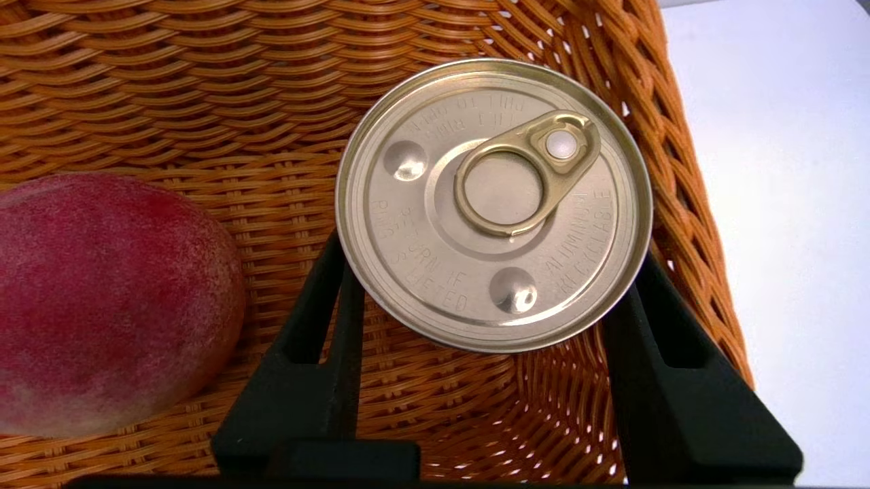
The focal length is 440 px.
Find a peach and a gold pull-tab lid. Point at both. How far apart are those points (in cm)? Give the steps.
Peach: at (122, 286), depth: about 11.4 cm
Gold pull-tab lid: at (557, 140), depth: about 9.5 cm
Difference across the image: about 11.3 cm
Depth difference = 11.4 - 9.5 = 1.9 cm
Total distance = sqrt(difference across the image^2 + depth difference^2) = sqrt(11.3^2 + 1.9^2) = 11.5 cm
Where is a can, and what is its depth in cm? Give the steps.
Pixel: (493, 194)
Opposite edges: (336, 205), (652, 205)
Span in pixels = 652 - 336 = 316 px
True span: about 6.9 cm
Depth = focal length * true span / span in pixels = 440 * 6.9 / 316 = 9.6 cm
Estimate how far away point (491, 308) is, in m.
0.09
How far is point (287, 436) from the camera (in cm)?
7.0
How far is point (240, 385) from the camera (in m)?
0.17
